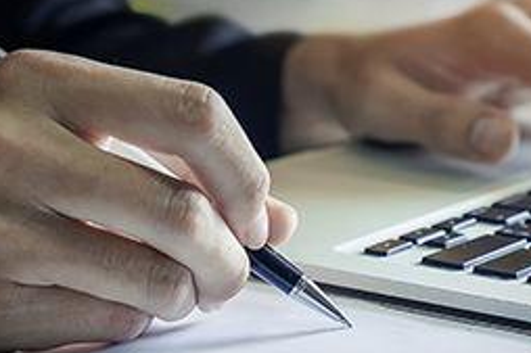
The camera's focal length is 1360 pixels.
Input: Checking: how far is the pen from my camera right now? I need it in cm. A rough figure will do. Use a full sentence.
Output: The pen sits 37 centimetres from the camera.
